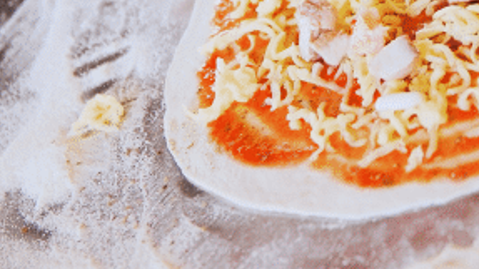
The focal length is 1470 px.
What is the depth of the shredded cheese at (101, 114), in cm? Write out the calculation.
Edges: (74, 122), (122, 122)
Physical span ≈ 2.7 cm
Span in the image = 122 - 74 = 48 px
Depth = focal length · physical span / span in the image = 1470 · 2.7 / 48 = 82.7 cm
